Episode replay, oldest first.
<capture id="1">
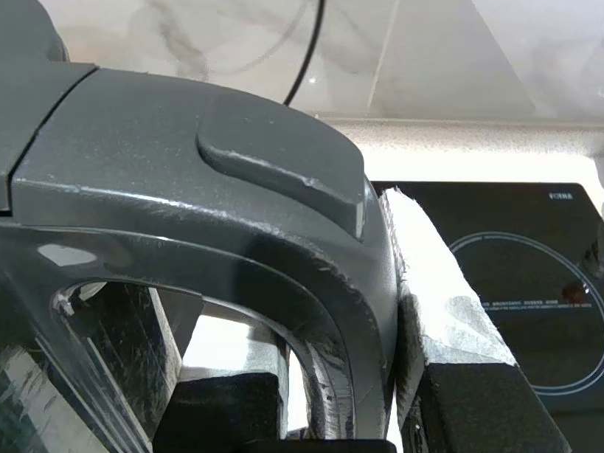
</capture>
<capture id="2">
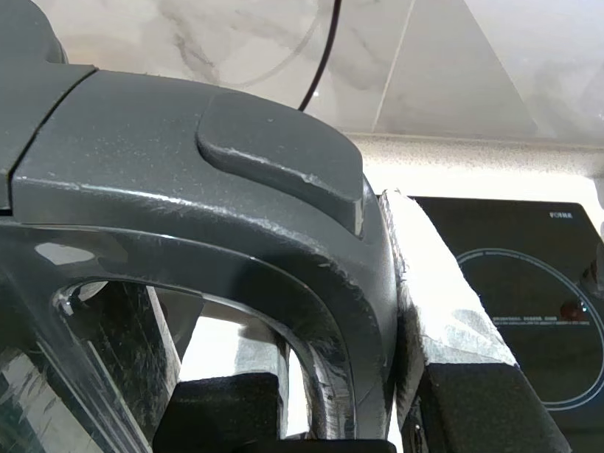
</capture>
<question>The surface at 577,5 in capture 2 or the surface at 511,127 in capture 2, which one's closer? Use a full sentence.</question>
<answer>The surface at 511,127 in capture 2 and the surface at 577,5 in capture 2 differ in depth, and the closer of them is the surface at 577,5 in capture 2.</answer>
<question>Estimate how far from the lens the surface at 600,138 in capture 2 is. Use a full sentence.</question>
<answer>The surface at 600,138 in capture 2 is at a depth of 66 centimetres.</answer>
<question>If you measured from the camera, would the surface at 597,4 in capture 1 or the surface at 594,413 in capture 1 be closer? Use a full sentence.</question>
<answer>Between the surface at 597,4 in capture 1 and the surface at 594,413 in capture 1, the one that comes first in depth is the surface at 594,413 in capture 1.</answer>
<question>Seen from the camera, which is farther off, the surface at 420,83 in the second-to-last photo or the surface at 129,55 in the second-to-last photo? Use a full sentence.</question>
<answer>Comparing the surface at 129,55 in the second-to-last photo and the surface at 420,83 in the second-to-last photo, the more distant object is the surface at 420,83 in the second-to-last photo.</answer>
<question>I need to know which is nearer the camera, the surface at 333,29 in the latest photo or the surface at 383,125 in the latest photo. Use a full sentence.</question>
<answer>Looking at the surface at 333,29 in the latest photo and the surface at 383,125 in the latest photo, the camera sits closer to the surface at 333,29 in the latest photo.</answer>
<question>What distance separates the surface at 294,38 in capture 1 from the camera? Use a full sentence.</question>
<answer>The surface at 294,38 in capture 1 has a depth from the camera of 50 centimetres.</answer>
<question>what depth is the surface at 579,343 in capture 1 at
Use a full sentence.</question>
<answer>The surface at 579,343 in capture 1 sits 49 centimetres from the camera.</answer>
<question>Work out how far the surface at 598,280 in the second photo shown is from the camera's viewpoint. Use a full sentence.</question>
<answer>From where the picture was taken, the surface at 598,280 in the second photo shown is about 56 centimetres away.</answer>
